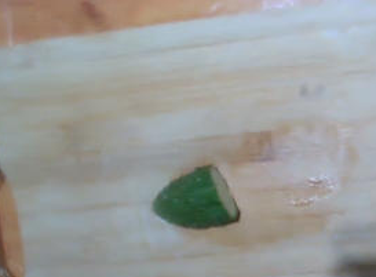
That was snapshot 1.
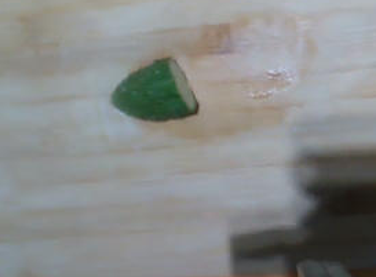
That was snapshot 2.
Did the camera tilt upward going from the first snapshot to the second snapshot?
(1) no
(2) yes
(1) no

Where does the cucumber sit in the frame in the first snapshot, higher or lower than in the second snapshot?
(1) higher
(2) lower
(2) lower

